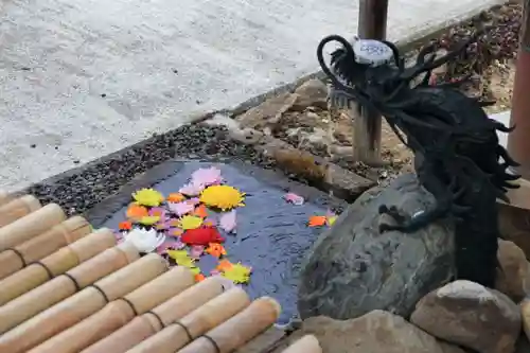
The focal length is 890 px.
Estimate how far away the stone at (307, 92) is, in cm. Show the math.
Edge pixels: (294, 91), (328, 91)
Actual size ≈ 15.8 cm
Apparent size = 328 - 294 = 34 px
Distance from the camera = focal length * actual size / apparent size = 890 * 15.8 / 34 = 413.6 cm
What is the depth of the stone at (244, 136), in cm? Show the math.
Edge pixels: (228, 132), (263, 136)
Actual size ≈ 14.6 cm
Apparent size = sqrt((263 - 228)^2 + (136 - 132)^2) = 35 px
Distance from the camera = focal length * actual size / apparent size = 890 * 14.6 / 35 = 371.3 cm
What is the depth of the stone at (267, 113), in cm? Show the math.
Edge pixels: (241, 127), (298, 95)
Actual size ≈ 29.1 cm
Apparent size = sqrt((298 - 241)^2 + (127 - 95)^2) = 65 px
Distance from the camera = focal length * actual size / apparent size = 890 * 29.1 / 65 = 398.4 cm
